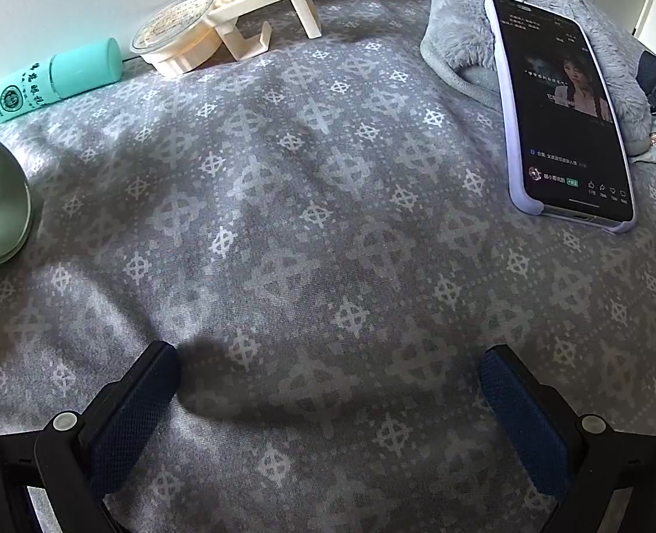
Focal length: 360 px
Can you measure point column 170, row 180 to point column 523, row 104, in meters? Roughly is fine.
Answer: Approximately 0.16 meters.
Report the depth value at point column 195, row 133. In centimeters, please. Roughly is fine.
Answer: It's 15 centimeters away.
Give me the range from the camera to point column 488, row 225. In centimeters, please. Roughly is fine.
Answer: 13 centimeters, roughly.
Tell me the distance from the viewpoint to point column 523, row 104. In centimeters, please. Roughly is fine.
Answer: The camera is 14 centimeters from point column 523, row 104.
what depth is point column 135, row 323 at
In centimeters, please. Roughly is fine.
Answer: 10 centimeters, roughly.
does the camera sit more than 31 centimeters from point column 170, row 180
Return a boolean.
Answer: false
